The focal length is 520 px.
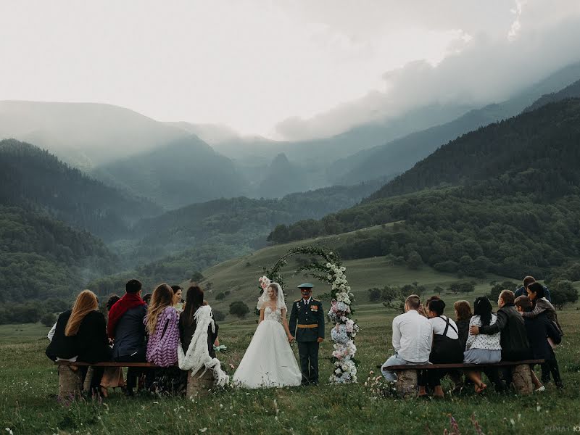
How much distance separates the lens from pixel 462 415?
953 centimetres

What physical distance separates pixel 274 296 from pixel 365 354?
439 inches

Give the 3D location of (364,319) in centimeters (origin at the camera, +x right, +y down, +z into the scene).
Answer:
(952, 1306, 6604)

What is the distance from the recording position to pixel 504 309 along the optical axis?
13.0m

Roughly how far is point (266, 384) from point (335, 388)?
219 centimetres

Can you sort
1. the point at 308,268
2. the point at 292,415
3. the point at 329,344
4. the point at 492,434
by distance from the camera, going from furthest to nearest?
1. the point at 329,344
2. the point at 308,268
3. the point at 292,415
4. the point at 492,434

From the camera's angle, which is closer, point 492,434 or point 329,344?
point 492,434

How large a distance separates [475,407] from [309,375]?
23.3 ft

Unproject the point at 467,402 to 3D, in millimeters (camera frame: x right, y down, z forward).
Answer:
(3961, 4126, 11469)

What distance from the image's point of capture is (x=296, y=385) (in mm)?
15521

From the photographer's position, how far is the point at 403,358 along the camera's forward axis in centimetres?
1277

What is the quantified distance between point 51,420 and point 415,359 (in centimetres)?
842

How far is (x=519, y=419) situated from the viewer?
881 cm

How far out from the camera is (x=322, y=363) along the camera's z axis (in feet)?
77.1

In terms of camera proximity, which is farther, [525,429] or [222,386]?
[222,386]

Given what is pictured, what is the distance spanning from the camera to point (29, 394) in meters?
15.1

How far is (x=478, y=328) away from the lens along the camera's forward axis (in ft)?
42.2

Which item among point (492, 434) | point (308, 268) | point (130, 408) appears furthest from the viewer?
point (308, 268)

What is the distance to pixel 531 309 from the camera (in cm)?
1399

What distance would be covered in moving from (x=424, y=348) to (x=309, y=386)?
3.96 metres

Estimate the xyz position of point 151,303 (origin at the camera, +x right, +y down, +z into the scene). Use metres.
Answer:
(-3.78, 2.36, 14.29)

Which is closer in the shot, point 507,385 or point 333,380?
point 507,385

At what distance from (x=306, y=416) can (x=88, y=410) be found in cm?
512
